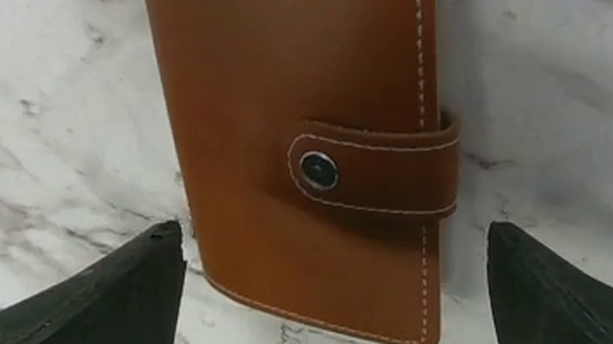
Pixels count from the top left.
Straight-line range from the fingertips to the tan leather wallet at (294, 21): 4.8 cm.
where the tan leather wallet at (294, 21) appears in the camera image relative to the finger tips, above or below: Above.
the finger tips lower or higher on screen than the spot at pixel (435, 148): Lower.
